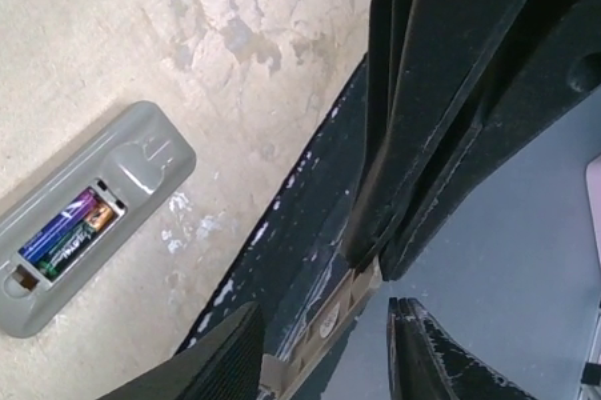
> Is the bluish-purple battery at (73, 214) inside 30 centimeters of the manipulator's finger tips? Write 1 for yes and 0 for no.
1
